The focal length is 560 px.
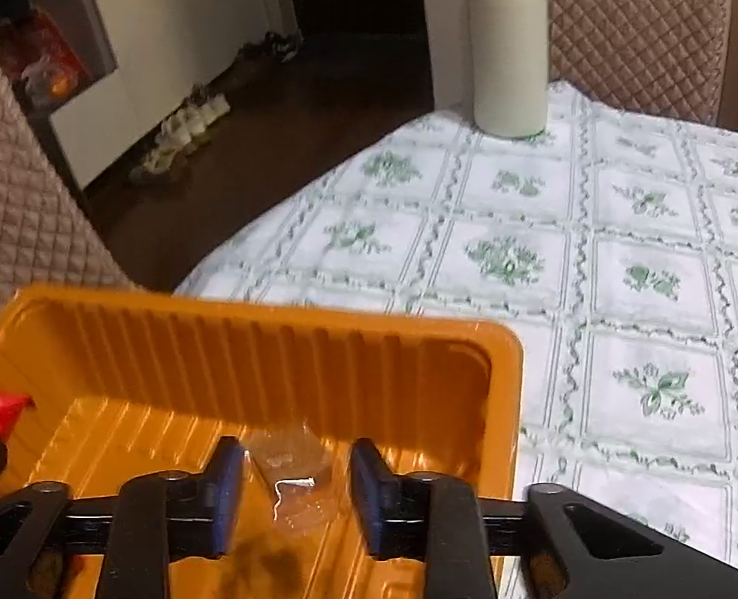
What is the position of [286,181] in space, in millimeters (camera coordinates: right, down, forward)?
(-275, -404, 1891)

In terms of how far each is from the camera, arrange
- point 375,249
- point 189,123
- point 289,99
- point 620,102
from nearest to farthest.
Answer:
point 375,249
point 620,102
point 189,123
point 289,99

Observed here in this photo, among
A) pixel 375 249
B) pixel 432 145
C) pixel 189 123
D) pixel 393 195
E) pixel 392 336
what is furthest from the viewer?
pixel 189 123

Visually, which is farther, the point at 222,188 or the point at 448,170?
the point at 222,188

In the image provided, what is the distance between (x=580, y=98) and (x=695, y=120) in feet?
1.934

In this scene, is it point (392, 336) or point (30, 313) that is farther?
point (30, 313)

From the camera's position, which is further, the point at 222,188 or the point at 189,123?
the point at 189,123

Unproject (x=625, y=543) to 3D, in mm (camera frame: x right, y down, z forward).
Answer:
(40, 36, 74)

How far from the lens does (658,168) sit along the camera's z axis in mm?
417

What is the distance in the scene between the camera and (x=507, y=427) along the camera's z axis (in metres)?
0.195

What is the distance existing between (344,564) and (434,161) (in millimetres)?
321

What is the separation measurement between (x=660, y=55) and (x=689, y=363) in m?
0.885

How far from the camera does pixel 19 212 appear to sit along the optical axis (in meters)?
0.691

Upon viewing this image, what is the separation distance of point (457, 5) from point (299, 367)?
4.030 ft

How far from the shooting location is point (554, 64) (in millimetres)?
999

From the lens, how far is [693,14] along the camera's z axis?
2.728 feet

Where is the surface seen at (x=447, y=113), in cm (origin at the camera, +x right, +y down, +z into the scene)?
(7.7, -17.4, 51.3)

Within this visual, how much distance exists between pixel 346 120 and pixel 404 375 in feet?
6.808

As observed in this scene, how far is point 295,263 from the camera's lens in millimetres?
376

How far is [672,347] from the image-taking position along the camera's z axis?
0.954ft

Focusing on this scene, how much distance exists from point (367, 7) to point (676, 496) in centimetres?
298.6

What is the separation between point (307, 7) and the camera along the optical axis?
9.380 ft

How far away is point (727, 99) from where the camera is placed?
39.28 inches
